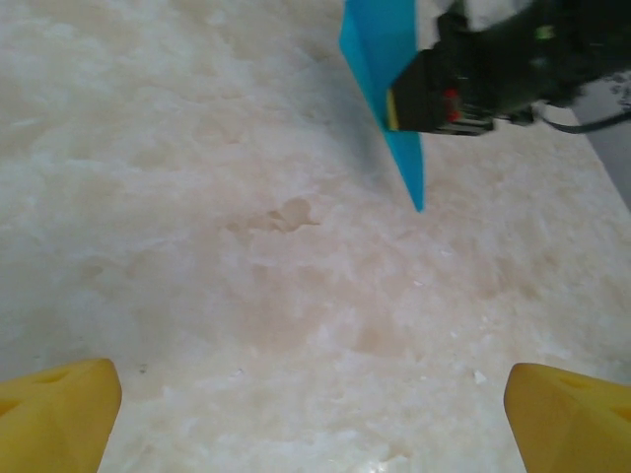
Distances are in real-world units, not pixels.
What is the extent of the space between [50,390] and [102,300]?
171 millimetres

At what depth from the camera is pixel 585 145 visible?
62.1 centimetres

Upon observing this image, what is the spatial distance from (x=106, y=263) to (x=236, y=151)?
13.1 centimetres

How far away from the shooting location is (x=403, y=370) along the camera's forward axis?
1.004 ft

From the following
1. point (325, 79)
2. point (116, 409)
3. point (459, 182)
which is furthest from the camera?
point (459, 182)

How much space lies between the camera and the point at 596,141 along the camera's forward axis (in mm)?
654

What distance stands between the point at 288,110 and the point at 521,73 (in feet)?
0.635

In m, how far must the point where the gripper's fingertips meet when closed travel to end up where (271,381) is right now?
0.175

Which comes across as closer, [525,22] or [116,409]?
[116,409]

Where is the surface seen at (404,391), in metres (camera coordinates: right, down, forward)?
(0.074, 0.118, 0.299)

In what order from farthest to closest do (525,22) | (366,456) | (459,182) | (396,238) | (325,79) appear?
(459,182)
(325,79)
(396,238)
(366,456)
(525,22)

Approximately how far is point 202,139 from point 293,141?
81 millimetres

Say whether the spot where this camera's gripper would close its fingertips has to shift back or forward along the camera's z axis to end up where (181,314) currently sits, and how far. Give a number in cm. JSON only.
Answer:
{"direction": "forward", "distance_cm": 15.3}

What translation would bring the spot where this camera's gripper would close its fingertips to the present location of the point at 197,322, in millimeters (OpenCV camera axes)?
(-72, 19, 156)

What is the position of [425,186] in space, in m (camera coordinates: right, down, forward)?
(0.120, -0.055, 0.401)

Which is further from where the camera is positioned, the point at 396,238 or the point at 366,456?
the point at 396,238

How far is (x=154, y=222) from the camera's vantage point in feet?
0.856

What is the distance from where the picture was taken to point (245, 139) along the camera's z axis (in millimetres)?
320

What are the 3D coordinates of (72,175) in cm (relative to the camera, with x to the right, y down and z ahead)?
(-15.2, -4.1, 24.8)

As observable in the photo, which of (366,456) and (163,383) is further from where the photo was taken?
(366,456)

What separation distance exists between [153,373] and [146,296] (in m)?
0.047

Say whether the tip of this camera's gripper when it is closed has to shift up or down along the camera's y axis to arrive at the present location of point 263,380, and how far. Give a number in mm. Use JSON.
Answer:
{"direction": "down", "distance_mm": 58}

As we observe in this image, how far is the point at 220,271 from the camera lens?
0.881 feet

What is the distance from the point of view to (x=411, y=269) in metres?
0.350

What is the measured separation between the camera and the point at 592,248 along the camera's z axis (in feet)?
1.670

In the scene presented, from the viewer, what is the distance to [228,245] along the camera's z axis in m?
0.278

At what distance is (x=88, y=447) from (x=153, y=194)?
0.208 meters
